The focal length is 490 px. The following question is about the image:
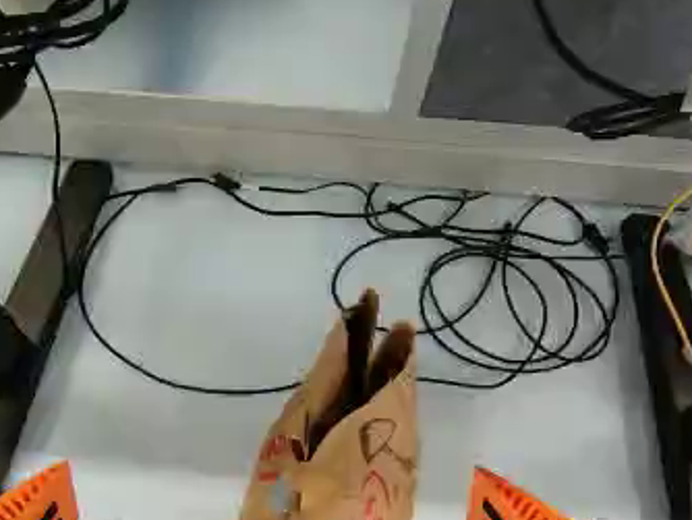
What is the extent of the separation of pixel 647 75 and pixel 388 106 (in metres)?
0.33

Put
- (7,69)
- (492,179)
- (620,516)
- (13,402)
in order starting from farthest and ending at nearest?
(492,179) > (620,516) > (13,402) > (7,69)

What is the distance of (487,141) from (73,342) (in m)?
0.69

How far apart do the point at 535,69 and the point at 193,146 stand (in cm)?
50.2

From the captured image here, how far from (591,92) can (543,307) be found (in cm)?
29.4

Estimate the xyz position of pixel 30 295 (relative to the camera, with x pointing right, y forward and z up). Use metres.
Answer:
(-0.438, 0.642, -0.043)

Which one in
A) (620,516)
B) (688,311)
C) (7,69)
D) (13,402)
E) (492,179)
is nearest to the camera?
(7,69)

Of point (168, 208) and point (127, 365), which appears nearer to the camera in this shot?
point (127, 365)

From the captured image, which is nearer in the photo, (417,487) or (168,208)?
(417,487)

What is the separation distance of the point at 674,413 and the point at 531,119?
17.65 inches

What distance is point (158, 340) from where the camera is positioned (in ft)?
2.22

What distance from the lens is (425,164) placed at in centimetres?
86.8

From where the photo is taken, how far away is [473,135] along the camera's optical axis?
0.83 metres

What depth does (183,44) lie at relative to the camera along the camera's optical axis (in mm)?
730

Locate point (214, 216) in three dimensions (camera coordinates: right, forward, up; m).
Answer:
(-0.217, 0.828, 0.070)

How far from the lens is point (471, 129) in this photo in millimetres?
823

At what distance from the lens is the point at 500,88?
30.68 inches

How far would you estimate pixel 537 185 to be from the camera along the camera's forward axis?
2.937ft

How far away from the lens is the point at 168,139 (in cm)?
82.9

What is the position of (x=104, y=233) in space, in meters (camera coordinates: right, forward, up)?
(-0.389, 0.782, 0.046)

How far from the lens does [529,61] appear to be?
749mm

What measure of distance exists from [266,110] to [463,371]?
48.1cm

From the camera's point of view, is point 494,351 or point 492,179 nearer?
point 494,351
